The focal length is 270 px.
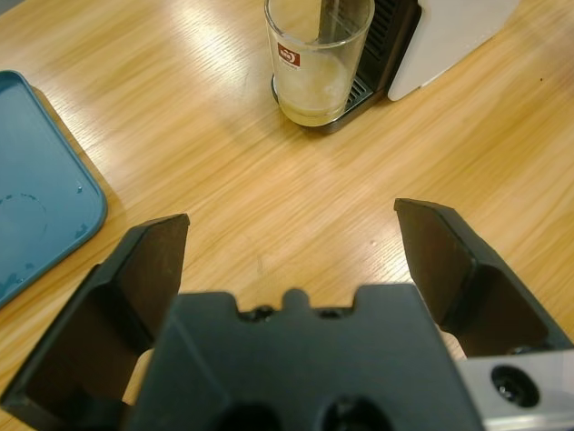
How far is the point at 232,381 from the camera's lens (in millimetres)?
41

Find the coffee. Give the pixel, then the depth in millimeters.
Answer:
(309, 93), 215 millimeters

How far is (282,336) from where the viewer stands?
1.88 inches

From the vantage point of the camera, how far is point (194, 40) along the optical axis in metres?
0.320

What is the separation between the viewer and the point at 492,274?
69mm

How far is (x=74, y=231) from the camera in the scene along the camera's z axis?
251 millimetres

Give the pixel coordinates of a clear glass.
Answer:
[319, 57]

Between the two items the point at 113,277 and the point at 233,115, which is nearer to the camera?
the point at 113,277

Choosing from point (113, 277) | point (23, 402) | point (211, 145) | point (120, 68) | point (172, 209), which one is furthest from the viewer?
point (120, 68)

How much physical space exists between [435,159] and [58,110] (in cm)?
39.5

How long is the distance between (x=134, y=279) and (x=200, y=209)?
183mm

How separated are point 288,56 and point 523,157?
0.831 ft

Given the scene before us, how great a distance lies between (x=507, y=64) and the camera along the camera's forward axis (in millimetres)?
303

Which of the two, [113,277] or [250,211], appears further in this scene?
[250,211]

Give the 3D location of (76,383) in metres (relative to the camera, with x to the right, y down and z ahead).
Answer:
(-0.049, 0.039, 0.060)

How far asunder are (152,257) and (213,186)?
0.180 m

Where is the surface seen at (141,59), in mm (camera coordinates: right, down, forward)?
(-162, -173, 313)

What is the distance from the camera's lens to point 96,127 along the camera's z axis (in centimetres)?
28.8

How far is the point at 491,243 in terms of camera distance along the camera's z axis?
241mm
